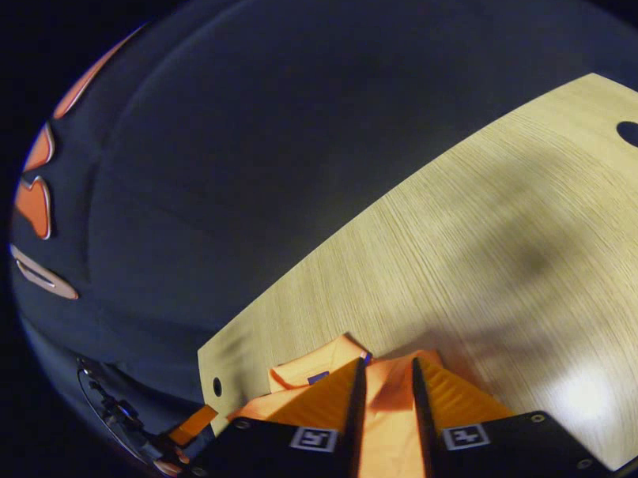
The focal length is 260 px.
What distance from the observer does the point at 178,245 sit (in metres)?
0.275

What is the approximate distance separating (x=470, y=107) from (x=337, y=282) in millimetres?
263

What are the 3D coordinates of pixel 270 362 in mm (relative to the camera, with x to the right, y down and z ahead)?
(-76, 188, 312)

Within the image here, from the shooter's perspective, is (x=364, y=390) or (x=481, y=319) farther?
(x=481, y=319)

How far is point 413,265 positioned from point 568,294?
0.458 ft

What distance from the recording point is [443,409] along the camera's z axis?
0.073 m

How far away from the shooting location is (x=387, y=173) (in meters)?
0.260

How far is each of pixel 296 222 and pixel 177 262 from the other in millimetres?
172

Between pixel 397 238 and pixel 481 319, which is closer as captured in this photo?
pixel 481 319

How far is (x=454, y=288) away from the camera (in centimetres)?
18.0

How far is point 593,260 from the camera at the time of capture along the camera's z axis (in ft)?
0.324

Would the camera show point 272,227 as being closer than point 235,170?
No

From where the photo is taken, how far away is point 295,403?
0.092 m

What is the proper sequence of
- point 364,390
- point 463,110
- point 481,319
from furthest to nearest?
point 463,110 → point 481,319 → point 364,390

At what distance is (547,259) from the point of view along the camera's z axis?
0.130 meters

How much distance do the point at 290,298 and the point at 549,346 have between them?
0.990ft

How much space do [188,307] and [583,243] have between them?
1.764 feet

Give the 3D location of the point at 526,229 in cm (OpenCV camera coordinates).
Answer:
(16.1, -1.2, 15.2)

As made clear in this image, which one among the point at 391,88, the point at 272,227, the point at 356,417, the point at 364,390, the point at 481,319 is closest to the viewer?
the point at 356,417

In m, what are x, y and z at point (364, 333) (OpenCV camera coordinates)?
(0.040, 0.102, 0.225)

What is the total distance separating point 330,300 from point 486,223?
0.618 feet

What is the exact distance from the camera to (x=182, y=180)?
0.209 m

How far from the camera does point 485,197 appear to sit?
0.636 feet
